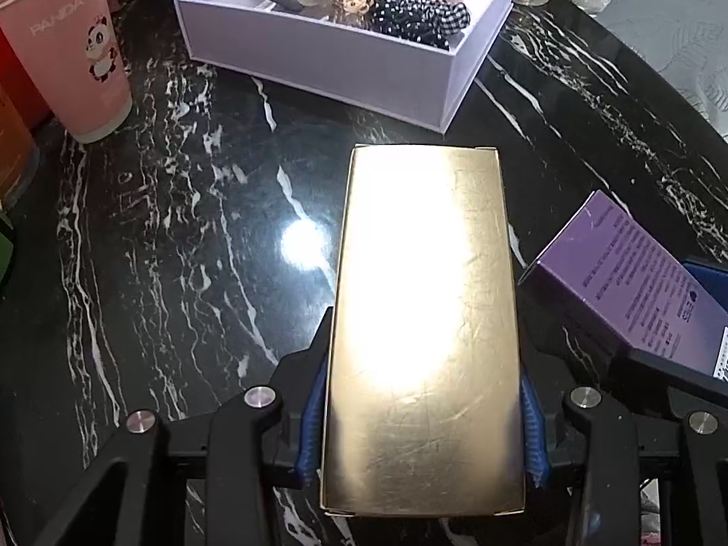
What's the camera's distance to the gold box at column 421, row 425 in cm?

8.0 centimeters

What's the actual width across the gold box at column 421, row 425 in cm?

4.3 centimeters

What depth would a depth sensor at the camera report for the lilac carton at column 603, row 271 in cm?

12.0 centimeters

